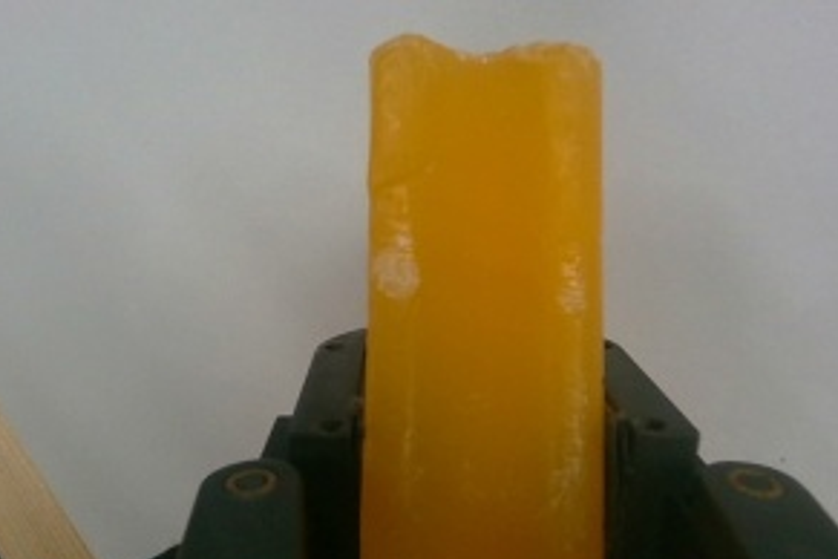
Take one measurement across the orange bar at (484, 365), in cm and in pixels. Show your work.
Real span ≈ 2.9 cm
Edge pixels: (366, 364), (599, 366)
Span in pixels = sqrt((599 - 366)^2 + (366 - 364)^2) = 233 px
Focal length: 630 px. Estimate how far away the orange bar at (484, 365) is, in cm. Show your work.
Depth = focal length * real span / span in pixels = 630 * 2.9 / 233 = 7.8 cm
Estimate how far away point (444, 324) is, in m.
0.08
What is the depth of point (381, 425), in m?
0.08
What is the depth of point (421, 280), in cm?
7.7
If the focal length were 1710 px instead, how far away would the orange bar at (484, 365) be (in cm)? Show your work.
Depth = focal length * real span / span in pixels = 1710 * 2.9 / 233 = 21.3 cm
